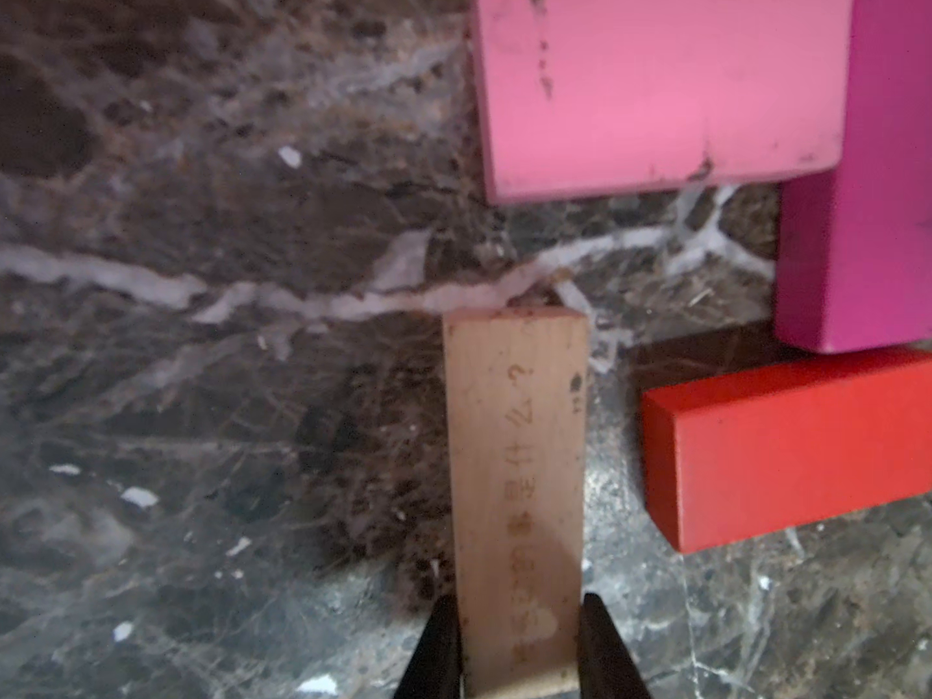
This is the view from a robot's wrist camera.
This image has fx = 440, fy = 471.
### Hey, is the hand aimed at the red block at (774,448) to within about 31 mm? Yes or no?
no

### Hey, is the hand aimed at the pink block at (640,91) to within about 40 mm? Yes or no?
no

### Let me know the depth of the red block at (774,448). A rough figure will do.
about 86 mm

